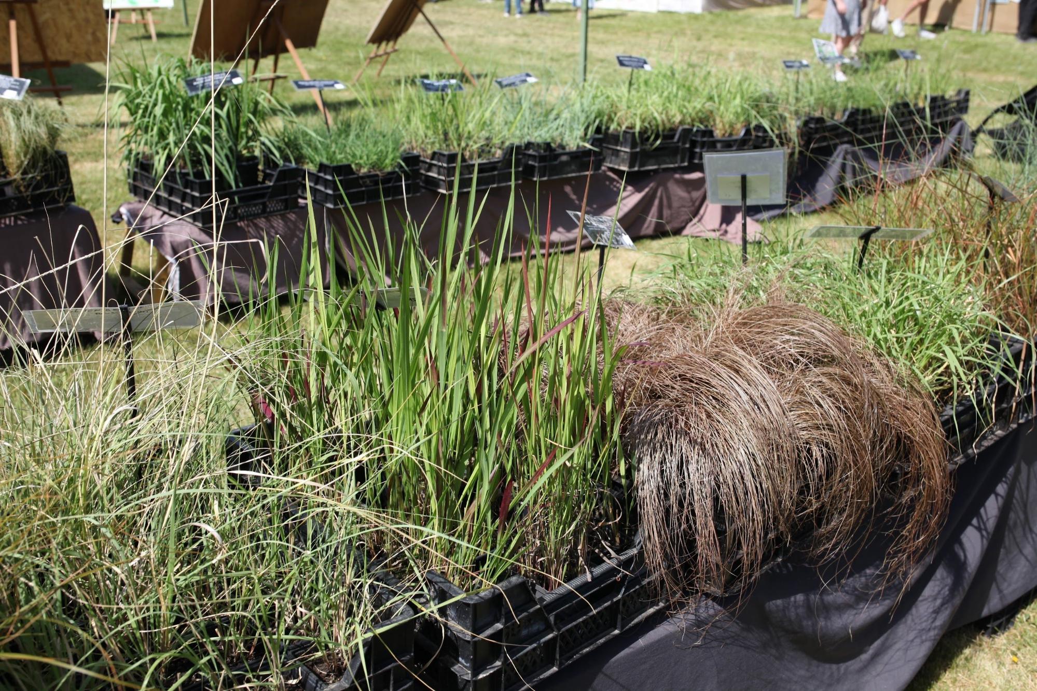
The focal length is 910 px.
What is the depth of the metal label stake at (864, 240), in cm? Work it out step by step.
Opposite edges: (807, 232), (928, 234)
True span ≈ 31.4 cm
Apparent span = √((928 - 807)² + (234 - 232)²) = 121 px
Depth = focal length × true span / apparent span = 910 × 31.4 / 121 = 236.1 cm
